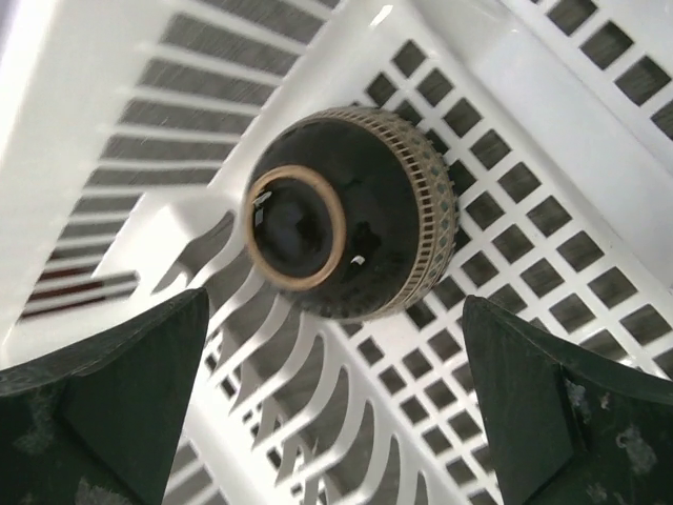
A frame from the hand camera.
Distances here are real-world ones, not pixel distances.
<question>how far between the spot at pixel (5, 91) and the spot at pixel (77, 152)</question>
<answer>3.6 cm</answer>
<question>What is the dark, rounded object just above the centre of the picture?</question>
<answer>It is a bowl, tipped so its underside faces the camera.</answer>
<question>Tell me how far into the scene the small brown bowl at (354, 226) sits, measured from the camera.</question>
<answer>18.7 cm</answer>
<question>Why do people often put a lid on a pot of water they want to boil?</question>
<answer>A lid traps heat, so the water boils faster.</answer>
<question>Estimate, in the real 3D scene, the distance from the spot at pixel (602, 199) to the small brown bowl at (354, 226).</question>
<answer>9.4 cm</answer>
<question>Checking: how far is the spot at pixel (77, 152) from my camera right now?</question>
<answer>19.2 cm</answer>
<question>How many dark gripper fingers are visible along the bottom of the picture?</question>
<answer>There are two dark gripper fingers.</answer>
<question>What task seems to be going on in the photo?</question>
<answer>Loading or unloading a dish rack</answer>
